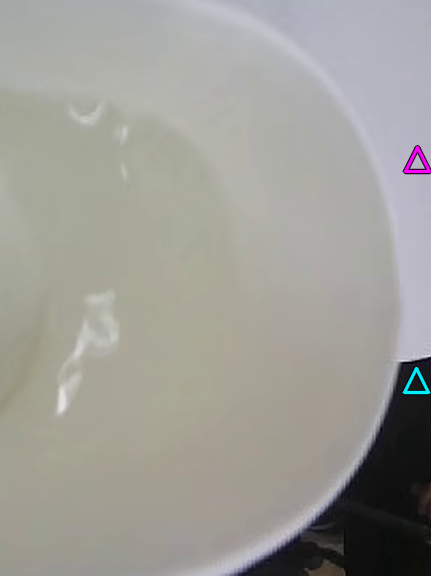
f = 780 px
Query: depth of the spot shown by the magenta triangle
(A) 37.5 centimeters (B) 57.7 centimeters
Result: (B)
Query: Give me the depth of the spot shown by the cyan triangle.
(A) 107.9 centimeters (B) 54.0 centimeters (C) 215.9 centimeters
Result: (A)
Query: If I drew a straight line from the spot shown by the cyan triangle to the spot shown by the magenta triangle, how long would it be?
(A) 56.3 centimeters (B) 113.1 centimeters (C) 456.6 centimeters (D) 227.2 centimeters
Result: (A)
